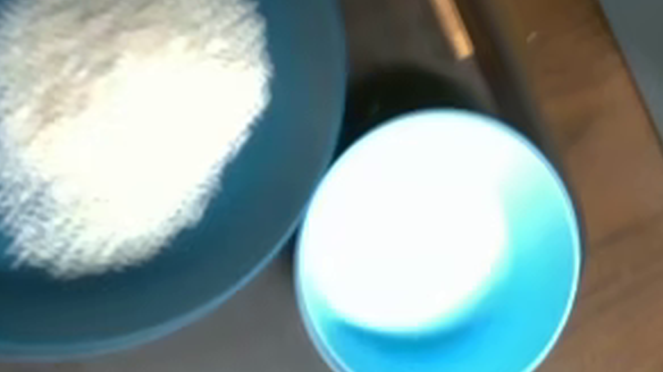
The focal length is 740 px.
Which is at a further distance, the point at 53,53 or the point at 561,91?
the point at 561,91

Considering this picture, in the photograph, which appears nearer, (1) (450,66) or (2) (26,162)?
(2) (26,162)

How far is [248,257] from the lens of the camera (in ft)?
0.969

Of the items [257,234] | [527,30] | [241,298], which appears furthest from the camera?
[527,30]

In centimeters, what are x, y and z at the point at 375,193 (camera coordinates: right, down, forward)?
(2.0, 0.4, 33.0)

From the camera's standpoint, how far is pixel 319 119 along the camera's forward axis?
0.299m

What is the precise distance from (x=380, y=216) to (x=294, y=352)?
72 millimetres

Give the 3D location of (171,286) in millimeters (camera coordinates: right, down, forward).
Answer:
(-61, 40, 294)

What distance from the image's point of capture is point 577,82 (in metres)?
0.358

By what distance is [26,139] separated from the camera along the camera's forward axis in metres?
0.306

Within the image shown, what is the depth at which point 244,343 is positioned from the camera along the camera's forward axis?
0.323m

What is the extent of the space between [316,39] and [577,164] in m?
0.146

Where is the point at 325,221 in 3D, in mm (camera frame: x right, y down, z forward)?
(-2, 16, 321)

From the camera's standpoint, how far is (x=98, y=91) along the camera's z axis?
0.310 m

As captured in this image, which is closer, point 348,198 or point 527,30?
point 348,198

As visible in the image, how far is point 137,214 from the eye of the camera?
31.1 cm

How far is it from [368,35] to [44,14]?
130 mm

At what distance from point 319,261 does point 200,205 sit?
5.4 centimetres

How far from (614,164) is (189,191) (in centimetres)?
20.6

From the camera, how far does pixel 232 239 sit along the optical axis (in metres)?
0.302

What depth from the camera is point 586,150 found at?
359 millimetres

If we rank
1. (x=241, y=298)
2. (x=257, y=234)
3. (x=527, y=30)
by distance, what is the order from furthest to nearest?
1. (x=527, y=30)
2. (x=241, y=298)
3. (x=257, y=234)

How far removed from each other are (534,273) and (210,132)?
0.513 ft
